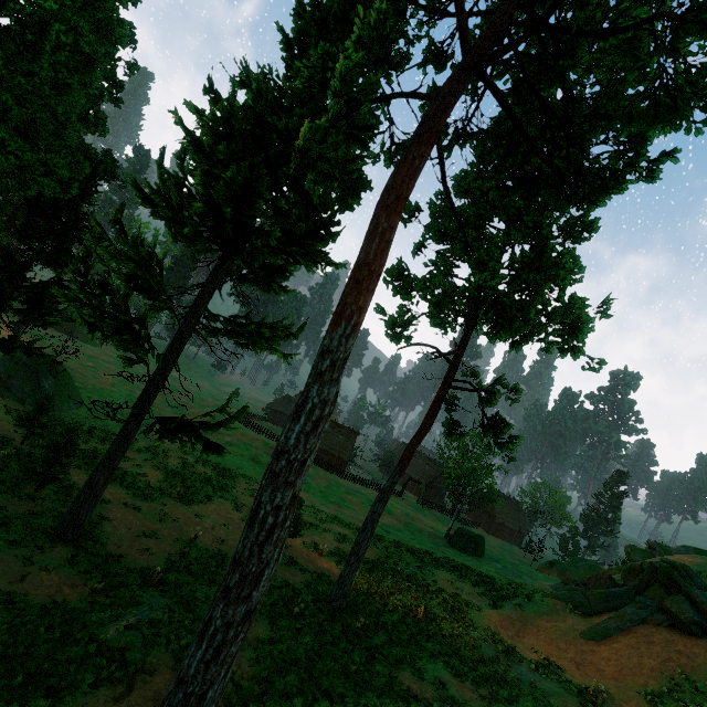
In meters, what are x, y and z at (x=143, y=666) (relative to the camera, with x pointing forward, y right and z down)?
(9.84, -5.86, 8.71)

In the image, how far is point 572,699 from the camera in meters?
15.2

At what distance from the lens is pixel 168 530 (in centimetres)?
2014

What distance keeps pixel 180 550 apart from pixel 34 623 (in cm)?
832

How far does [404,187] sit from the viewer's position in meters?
9.85

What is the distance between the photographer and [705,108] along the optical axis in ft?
29.9

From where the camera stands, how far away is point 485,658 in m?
17.7

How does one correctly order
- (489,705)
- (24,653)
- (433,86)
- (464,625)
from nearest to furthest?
(24,653) → (489,705) → (433,86) → (464,625)

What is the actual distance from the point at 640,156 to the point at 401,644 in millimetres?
22163

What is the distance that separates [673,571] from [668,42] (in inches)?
1010

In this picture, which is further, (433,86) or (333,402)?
(433,86)

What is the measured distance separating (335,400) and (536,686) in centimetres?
1773

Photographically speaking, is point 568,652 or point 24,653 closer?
point 24,653

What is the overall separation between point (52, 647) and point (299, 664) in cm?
758

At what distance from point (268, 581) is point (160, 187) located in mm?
16730

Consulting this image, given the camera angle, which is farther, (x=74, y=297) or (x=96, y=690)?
(x=74, y=297)

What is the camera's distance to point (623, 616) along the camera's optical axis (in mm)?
20000

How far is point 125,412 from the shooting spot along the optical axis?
38.0 meters

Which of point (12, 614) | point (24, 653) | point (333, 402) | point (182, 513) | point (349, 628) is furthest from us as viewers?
point (182, 513)

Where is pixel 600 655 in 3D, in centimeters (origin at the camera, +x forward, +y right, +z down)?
(1859, 1299, 1589)

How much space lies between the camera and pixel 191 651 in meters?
7.48

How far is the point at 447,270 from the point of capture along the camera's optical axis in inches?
751

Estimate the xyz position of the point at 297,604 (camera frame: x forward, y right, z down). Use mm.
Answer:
(16766, -2646, 11919)
